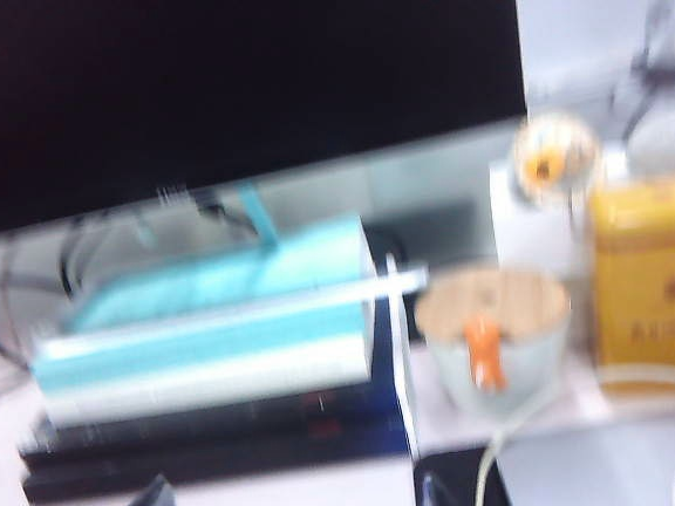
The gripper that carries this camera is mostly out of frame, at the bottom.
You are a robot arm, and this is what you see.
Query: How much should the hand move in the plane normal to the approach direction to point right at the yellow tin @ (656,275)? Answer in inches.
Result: right by 7.6 inches, down by 3.5 inches
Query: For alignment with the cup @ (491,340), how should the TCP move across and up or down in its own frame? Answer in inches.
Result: right by 3.6 inches, down by 4.8 inches
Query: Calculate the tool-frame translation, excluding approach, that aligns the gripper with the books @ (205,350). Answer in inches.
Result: left by 4.1 inches, down by 6.7 inches
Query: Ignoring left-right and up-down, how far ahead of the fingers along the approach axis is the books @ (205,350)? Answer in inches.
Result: about 9.6 inches
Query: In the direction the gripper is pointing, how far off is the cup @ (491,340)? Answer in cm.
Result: about 20.0 centimeters
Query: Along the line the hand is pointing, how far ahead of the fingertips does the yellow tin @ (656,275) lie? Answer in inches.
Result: about 8.9 inches
